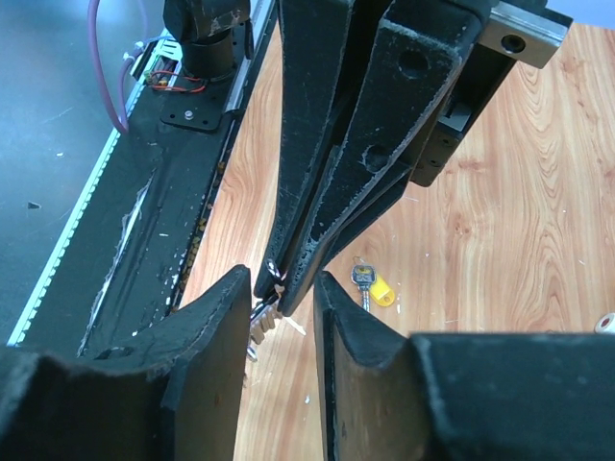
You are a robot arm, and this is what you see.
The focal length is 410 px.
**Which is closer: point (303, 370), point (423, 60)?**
Point (423, 60).

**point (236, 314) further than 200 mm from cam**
Nope.

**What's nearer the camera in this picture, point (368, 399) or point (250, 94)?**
Point (368, 399).

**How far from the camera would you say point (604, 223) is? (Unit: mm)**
484 mm.

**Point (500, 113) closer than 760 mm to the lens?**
Yep.

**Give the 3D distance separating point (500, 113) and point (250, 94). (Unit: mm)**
329 mm.

